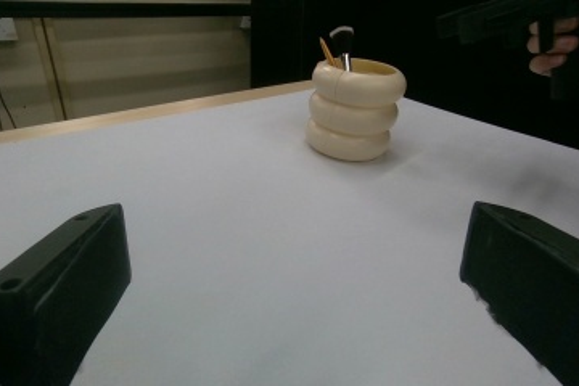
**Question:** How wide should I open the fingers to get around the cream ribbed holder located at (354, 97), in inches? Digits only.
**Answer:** 3.8

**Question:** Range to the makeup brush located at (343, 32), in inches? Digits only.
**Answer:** 16.0

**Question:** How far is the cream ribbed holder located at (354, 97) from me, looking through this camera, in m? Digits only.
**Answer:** 0.361

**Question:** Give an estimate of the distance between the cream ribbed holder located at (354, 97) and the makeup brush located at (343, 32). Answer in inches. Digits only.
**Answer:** 3.9

